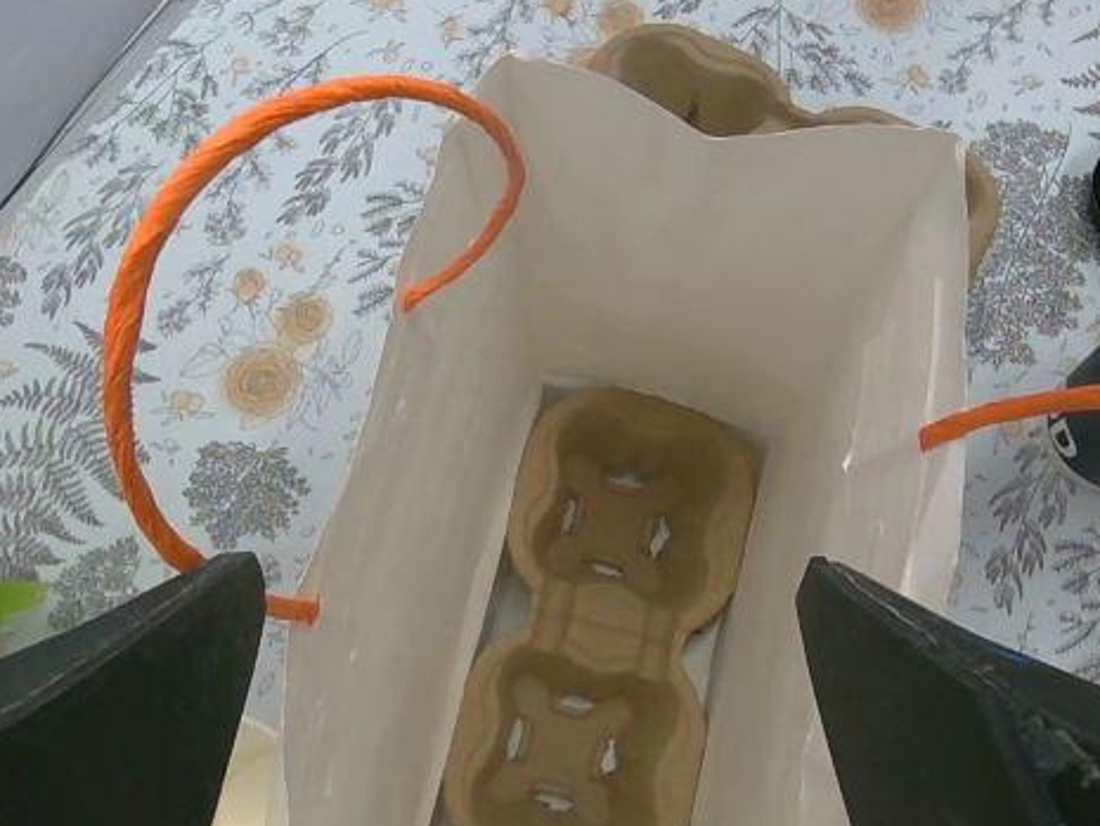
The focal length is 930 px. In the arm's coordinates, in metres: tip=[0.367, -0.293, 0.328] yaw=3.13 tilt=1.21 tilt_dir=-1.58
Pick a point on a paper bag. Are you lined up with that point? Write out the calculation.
Paper bag: pixel (772, 282)
Going straight down, the gripper lands at: (541, 714)
Offset right in the image: about 0.073 m
Offset up in the image: about 0.117 m
Image right, in the arm's axes = (cos(yaw), sin(yaw)) = (cos(3.13), sin(3.13)) = (-1.000, 0.012)
Image up, in the arm's axes = (-sin(yaw), cos(yaw)) = (-0.012, -1.000)
Move = offset right * image right + offset up * image up = 0.073 * (-1.000, 0.012) + 0.117 * (-0.012, -1.000) = (-0.074, -0.116) m
Goal = tip + move = (0.367, -0.293) + (-0.074, -0.116) = (0.293, -0.409) m
Distance to move = sqrt((-0.074)^2 + (-0.116)^2) = 0.138 m
Lined up (within 0.02 m)? 0.138 >= 0.02, so no
